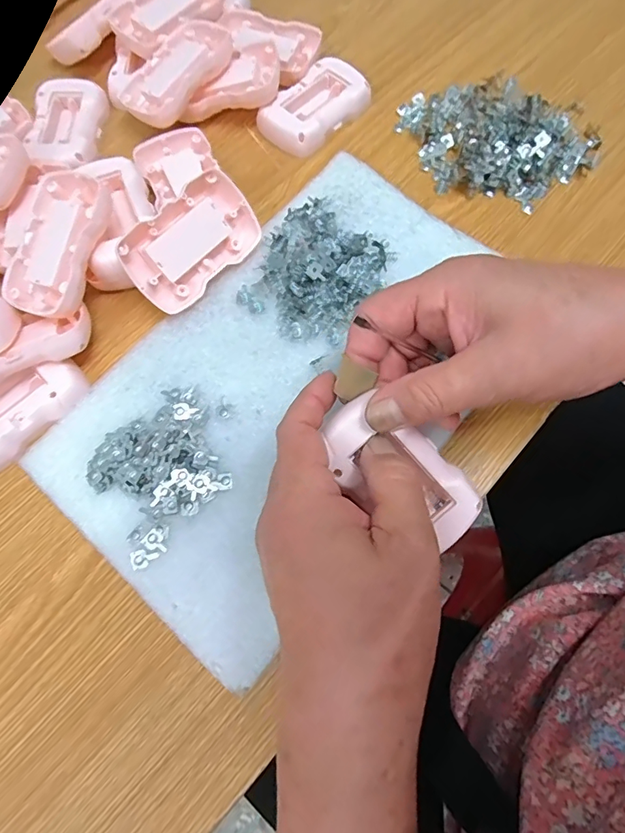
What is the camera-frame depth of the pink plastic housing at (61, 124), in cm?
35.9
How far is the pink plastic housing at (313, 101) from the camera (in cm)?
36.4
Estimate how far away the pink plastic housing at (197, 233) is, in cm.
30.3
